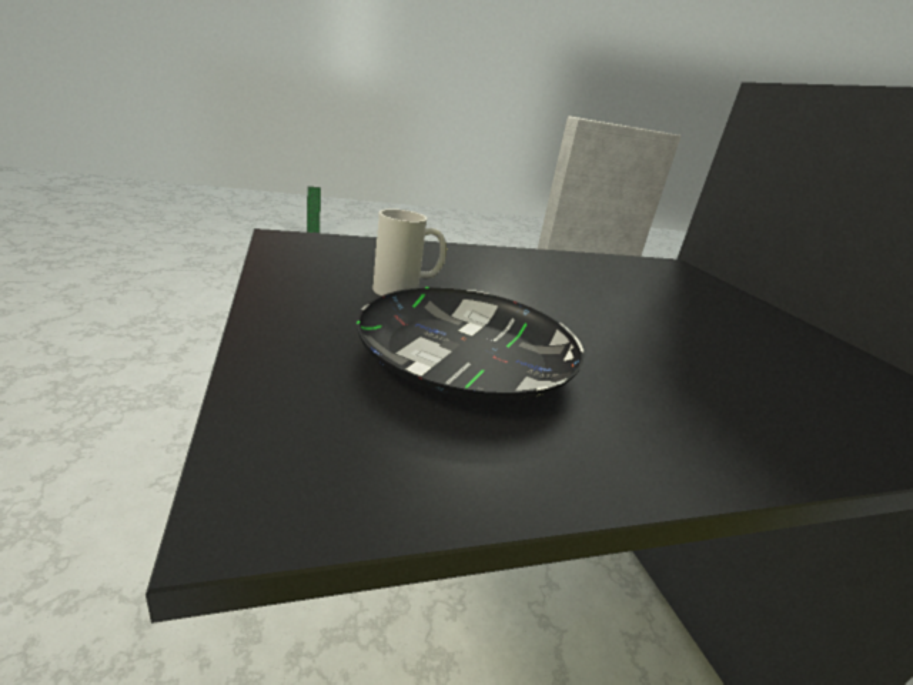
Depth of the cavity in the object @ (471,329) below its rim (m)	0.028 m
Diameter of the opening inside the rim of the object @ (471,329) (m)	0.259 m
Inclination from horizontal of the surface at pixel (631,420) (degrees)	0 deg
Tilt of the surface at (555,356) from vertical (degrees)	63 deg
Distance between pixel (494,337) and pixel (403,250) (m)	0.177 m
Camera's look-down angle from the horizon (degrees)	27 deg
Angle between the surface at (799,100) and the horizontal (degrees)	90 deg
